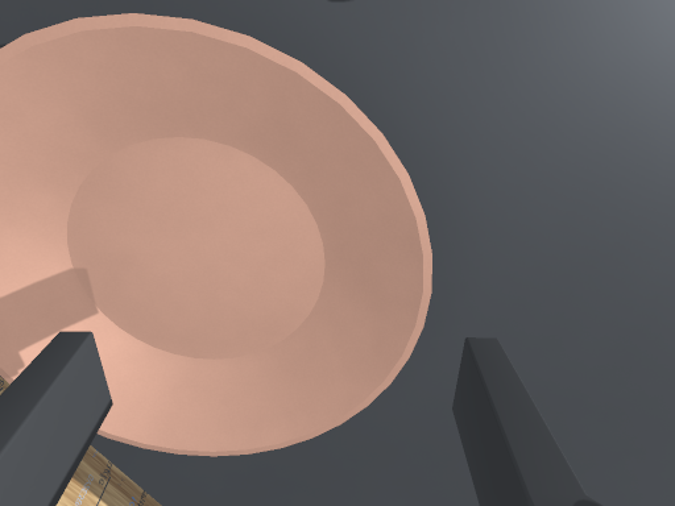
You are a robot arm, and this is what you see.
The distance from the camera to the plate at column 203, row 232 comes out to 17 centimetres.
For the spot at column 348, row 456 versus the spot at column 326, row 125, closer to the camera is the spot at column 326, row 125.
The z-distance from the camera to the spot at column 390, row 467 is 24 centimetres.
